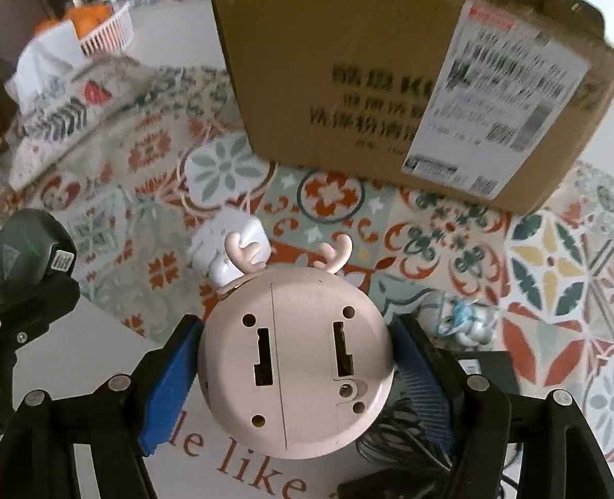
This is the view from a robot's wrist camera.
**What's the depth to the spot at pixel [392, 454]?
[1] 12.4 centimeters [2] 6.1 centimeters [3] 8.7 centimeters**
[1]

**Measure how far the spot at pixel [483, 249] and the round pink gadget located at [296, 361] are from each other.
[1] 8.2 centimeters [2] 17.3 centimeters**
[2]

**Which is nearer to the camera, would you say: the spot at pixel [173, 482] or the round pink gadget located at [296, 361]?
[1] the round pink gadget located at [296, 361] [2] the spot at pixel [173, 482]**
[1]

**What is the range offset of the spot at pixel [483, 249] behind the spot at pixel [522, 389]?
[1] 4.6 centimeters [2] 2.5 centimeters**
[1]

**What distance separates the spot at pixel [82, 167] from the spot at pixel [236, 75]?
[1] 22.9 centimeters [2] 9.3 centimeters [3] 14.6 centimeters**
[1]

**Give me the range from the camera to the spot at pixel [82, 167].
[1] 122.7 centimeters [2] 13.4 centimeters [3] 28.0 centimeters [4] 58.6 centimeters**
[3]

